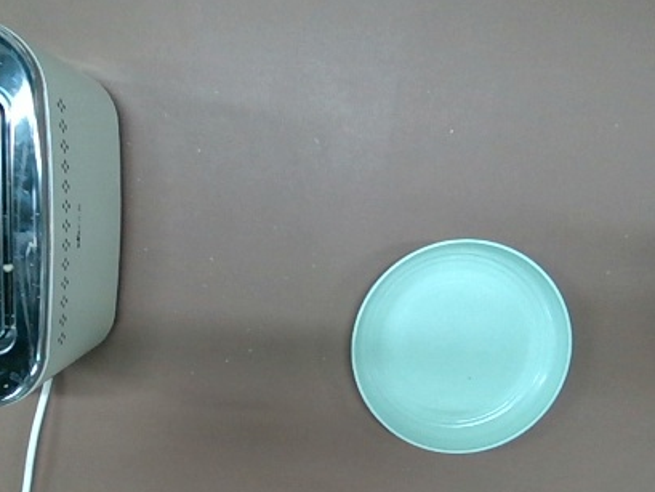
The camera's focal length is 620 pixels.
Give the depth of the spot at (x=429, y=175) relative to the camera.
57.3 centimetres
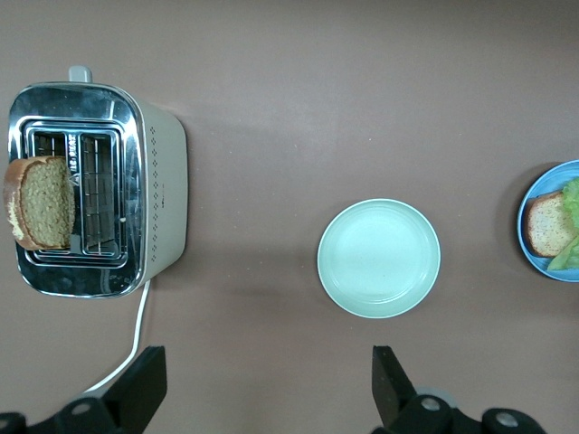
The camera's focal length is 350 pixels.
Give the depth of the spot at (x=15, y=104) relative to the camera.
38.5 centimetres
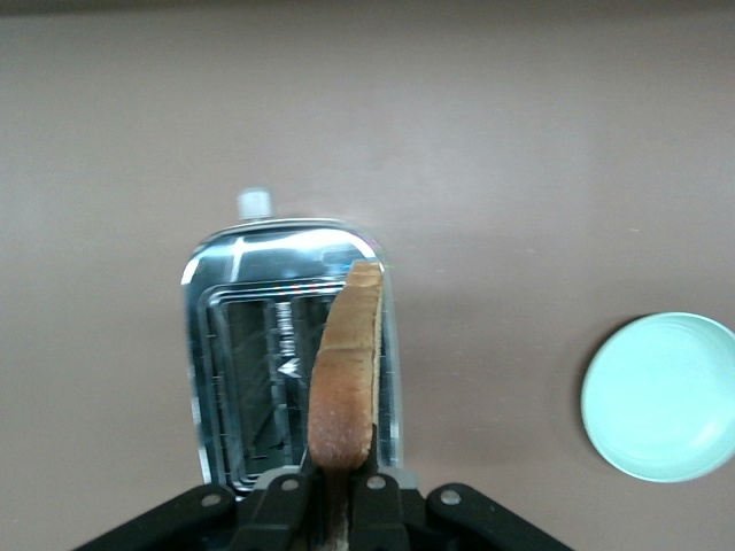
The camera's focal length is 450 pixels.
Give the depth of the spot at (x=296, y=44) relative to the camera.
48.3 centimetres
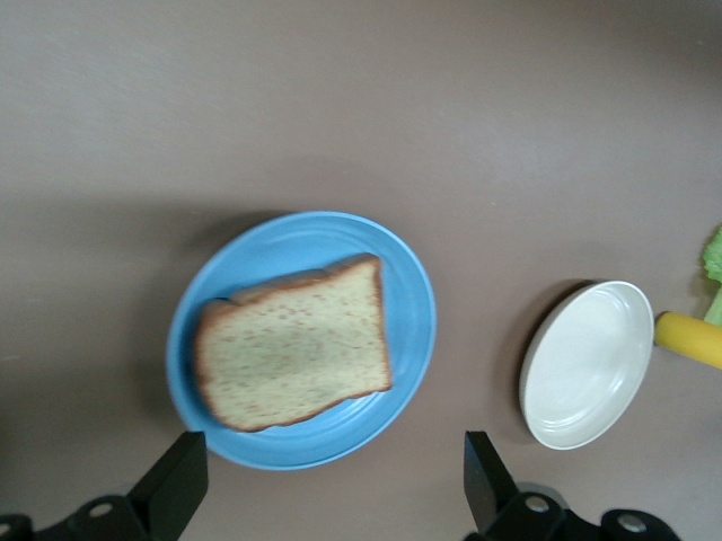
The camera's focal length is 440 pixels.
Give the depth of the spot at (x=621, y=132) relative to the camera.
44.0 centimetres
